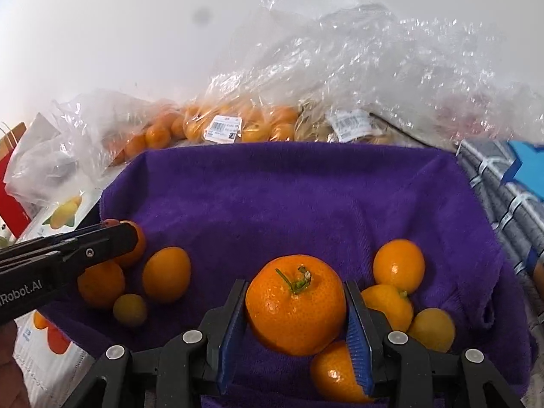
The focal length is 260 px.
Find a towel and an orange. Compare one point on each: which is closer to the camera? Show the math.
Towel: pixel (238, 207), depth ≈ 22.7 cm
Orange: pixel (296, 296), depth ≈ 9.4 cm
Depths: 9.4 < 22.7
Answer: orange
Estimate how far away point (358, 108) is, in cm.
27.5
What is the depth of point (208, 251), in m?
0.191
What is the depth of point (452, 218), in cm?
16.7
